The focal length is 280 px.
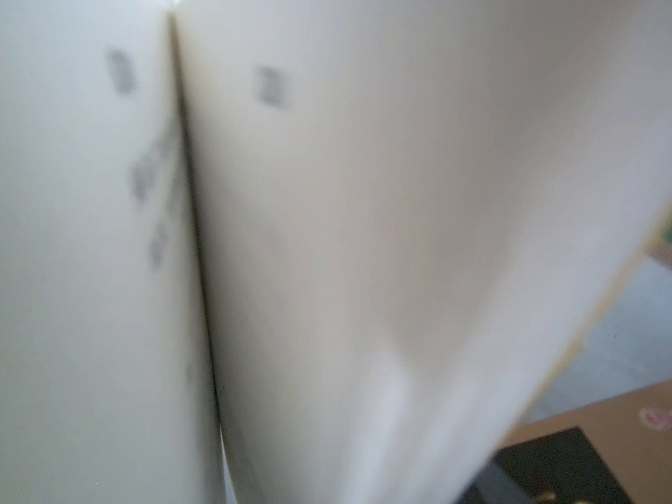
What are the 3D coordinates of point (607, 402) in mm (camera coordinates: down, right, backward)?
(63, 120, -141)

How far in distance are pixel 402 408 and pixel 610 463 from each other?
0.137m

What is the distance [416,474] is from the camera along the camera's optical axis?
0.255 ft

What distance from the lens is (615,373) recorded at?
21.2 centimetres

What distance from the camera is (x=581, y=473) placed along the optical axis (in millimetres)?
132

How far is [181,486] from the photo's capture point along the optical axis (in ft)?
0.195

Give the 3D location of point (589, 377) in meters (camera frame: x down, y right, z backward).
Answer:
(0.081, 0.173, -0.217)

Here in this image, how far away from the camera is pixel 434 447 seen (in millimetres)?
66

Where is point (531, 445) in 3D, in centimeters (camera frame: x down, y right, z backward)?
(8.6, 9.2, -14.6)

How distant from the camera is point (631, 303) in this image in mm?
232

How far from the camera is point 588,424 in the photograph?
14.0cm

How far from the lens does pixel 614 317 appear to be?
0.232 m

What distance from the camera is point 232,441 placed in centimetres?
7.1
